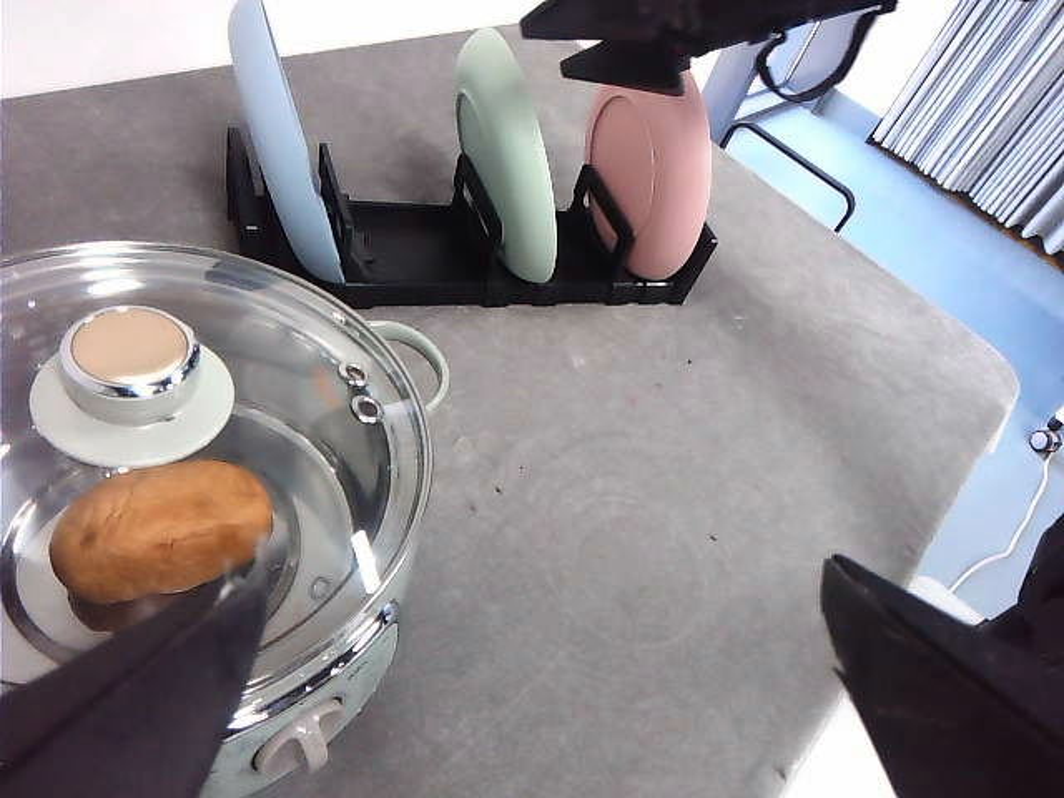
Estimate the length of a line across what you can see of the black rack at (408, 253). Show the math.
Real span ≈ 11.6 cm
Edges: (460, 302), (473, 168)
Apparent span = √((473 - 460)² + (302 - 168)²) = 135 px
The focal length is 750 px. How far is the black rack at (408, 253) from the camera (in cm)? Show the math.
Depth = focal length × real span / apparent span = 750 × 11.6 / 135 = 64.4 cm
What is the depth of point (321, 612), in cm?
31.1
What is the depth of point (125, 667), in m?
0.07
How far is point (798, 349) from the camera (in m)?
0.77
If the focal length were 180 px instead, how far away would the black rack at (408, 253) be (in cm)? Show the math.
Depth = focal length × real span / apparent span = 180 × 11.6 / 135 = 15.5 cm
